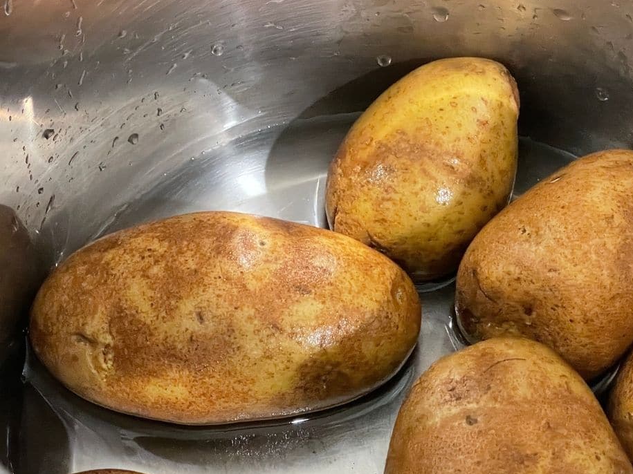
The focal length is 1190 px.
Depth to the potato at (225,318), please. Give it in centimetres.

about 33.7 centimetres

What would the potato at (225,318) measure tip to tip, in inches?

about 4.4 inches

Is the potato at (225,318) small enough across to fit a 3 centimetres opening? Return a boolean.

false

